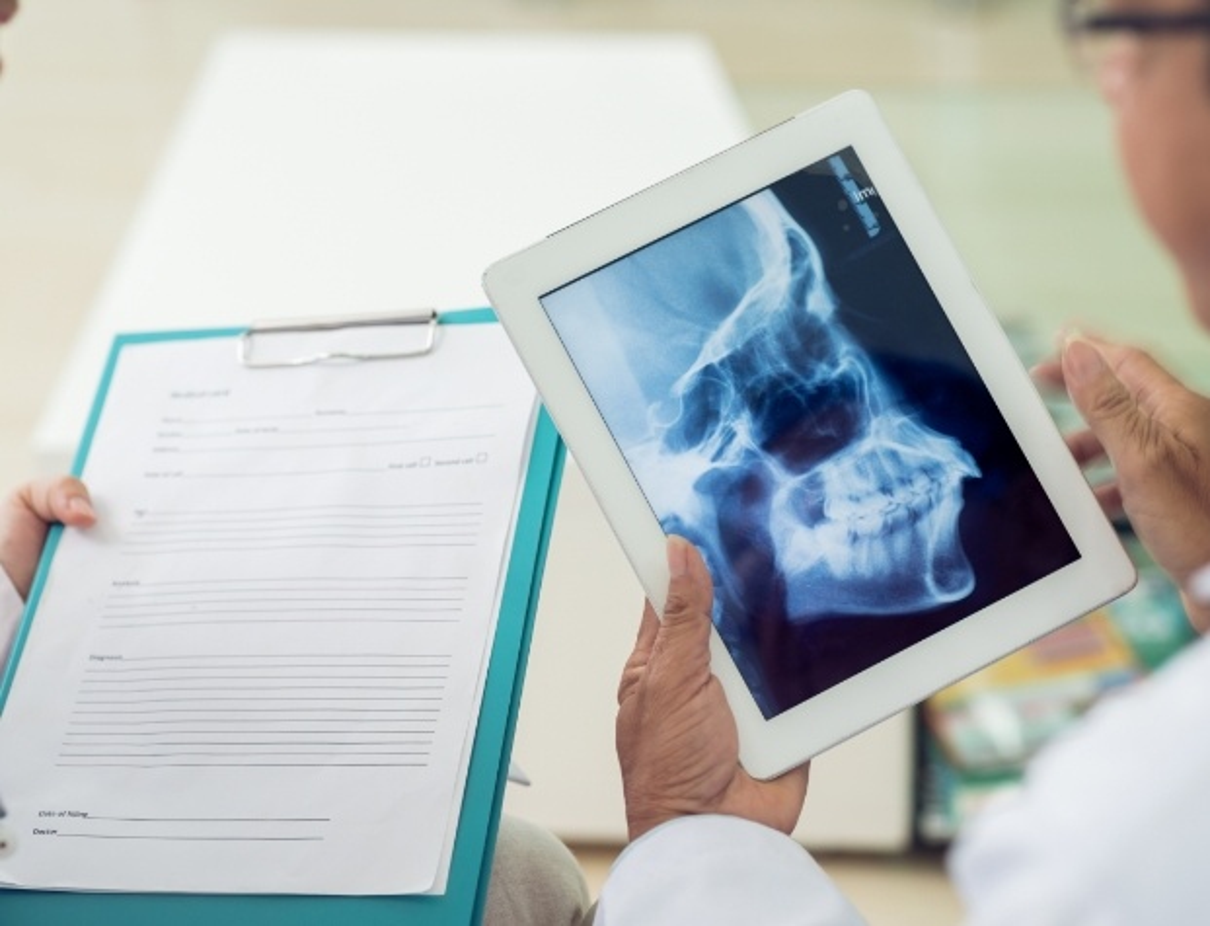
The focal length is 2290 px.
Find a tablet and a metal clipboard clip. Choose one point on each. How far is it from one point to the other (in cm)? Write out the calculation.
Tablet: at (813, 425), depth ≈ 99.3 cm
Metal clipboard clip: at (343, 349), depth ≈ 107.0 cm
Gap across the image ≈ 21.6 cm
Depth gap = 107.0 − 99.3 = 7.7 cm
Straight-line distance = √(gap across the image² + depth gap²) = √(21.6² + 7.7²) = 22.9 cm
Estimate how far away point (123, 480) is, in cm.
105.9
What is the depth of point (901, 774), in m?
1.45
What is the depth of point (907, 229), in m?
1.00
